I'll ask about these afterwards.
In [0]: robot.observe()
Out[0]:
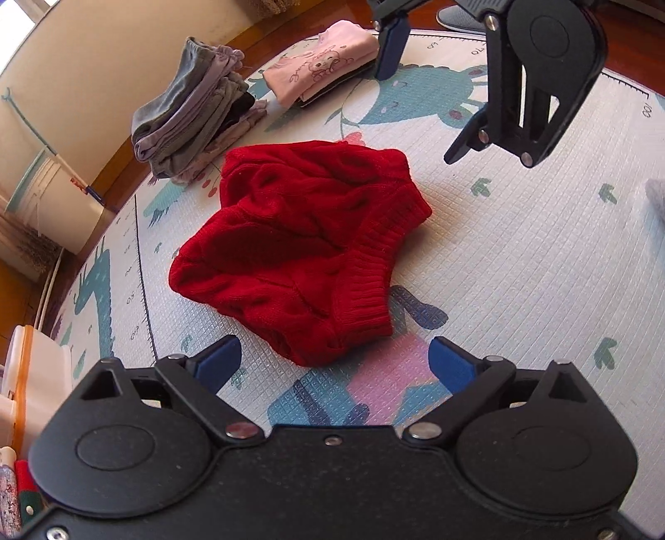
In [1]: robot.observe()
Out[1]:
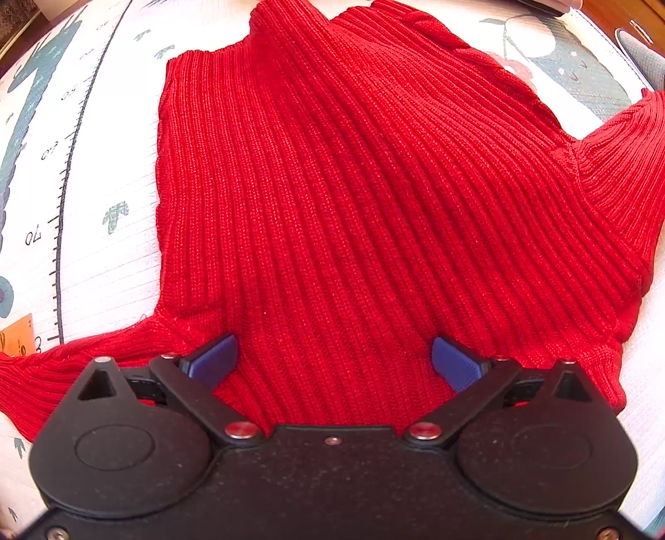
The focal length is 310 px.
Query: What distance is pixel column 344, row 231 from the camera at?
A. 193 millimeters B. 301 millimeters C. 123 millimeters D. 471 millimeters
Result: C
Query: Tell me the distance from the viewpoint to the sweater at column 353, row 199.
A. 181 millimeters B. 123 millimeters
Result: B
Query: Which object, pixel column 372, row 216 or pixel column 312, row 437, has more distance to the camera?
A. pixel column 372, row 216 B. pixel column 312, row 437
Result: A
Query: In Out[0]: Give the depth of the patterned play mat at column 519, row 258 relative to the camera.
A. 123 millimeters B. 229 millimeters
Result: B
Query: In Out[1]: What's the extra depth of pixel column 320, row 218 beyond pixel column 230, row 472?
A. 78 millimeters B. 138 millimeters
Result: A
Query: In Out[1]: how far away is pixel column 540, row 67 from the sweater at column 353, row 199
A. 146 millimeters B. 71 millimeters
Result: A
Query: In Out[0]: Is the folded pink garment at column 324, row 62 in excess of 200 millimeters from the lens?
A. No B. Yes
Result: B
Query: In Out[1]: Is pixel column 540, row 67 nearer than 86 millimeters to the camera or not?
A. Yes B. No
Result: B
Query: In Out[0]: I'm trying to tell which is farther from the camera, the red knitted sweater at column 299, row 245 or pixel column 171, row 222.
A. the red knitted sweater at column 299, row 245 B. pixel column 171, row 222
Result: B
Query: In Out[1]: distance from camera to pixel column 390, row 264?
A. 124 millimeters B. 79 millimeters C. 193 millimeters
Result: A
